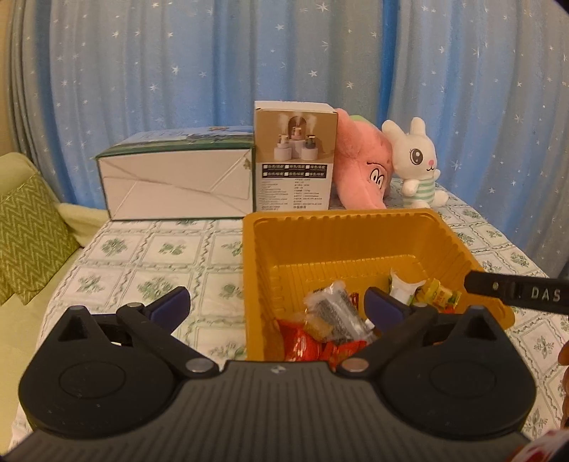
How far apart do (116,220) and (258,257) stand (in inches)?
12.42

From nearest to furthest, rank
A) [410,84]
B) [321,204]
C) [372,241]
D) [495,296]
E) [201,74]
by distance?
[495,296] < [372,241] < [321,204] < [410,84] < [201,74]

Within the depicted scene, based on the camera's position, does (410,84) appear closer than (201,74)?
Yes

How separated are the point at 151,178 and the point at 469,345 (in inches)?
17.43

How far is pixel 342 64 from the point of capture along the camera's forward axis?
537 millimetres

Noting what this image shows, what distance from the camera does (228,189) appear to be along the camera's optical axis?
0.42 metres

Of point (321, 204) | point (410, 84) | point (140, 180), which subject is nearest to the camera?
point (140, 180)

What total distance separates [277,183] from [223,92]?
0.43 m

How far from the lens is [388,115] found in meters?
0.59

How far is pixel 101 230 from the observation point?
0.40 metres

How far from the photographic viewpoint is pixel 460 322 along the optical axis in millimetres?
70

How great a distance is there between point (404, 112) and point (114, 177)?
0.66 m

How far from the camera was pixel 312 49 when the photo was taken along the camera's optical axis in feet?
1.88

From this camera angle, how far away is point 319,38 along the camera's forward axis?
1.799 feet

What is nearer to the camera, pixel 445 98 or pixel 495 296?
pixel 495 296

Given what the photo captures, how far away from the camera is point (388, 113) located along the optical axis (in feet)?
1.94

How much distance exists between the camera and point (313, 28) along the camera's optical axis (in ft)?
1.77

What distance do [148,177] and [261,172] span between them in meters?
0.19

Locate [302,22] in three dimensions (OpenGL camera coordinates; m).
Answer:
(0.063, 0.523, -0.537)

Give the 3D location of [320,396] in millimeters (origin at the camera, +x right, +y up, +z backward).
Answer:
(9, -38, -49)

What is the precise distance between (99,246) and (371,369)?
1.412 ft

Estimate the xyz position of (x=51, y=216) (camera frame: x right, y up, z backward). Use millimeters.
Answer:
(-877, 32, -748)

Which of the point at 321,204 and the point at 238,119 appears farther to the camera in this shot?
the point at 238,119
